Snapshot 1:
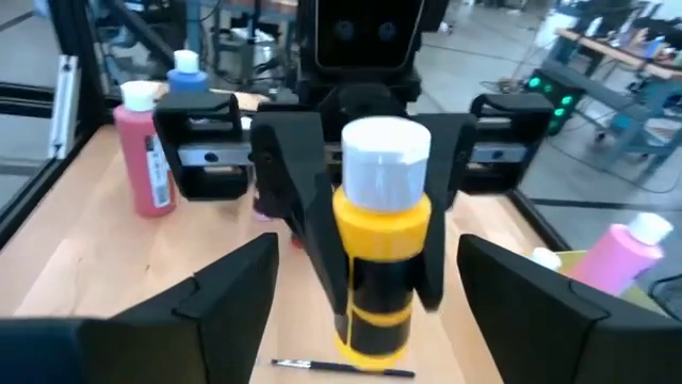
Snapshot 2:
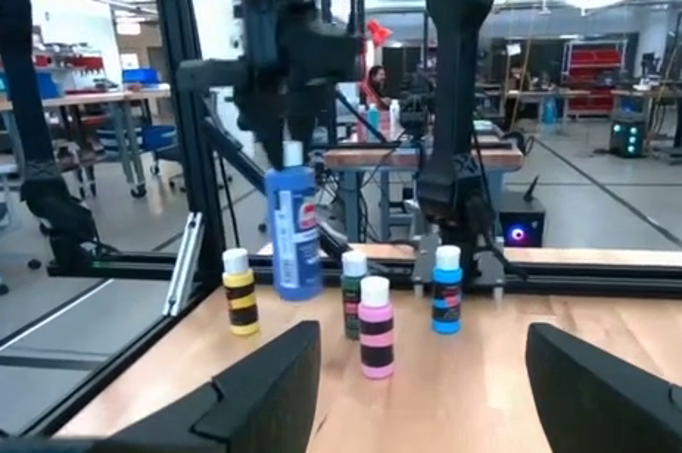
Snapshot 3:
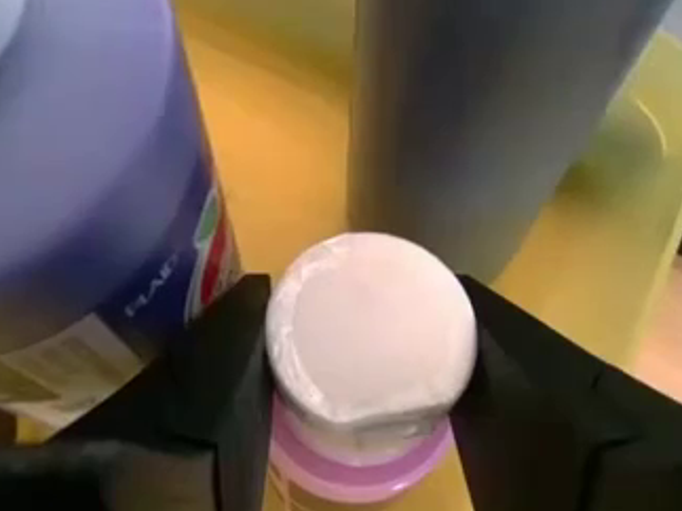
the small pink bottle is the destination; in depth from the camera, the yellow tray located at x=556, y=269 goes closer
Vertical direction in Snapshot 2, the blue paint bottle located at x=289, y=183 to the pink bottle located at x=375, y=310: down.
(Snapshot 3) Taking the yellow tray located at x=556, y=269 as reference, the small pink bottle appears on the left side in the photo.
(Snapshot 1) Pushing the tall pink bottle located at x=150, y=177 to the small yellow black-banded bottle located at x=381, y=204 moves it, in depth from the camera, closer
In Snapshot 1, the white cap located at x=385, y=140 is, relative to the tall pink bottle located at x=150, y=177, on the right.
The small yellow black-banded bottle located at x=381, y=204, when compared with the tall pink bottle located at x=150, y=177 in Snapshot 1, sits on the right.
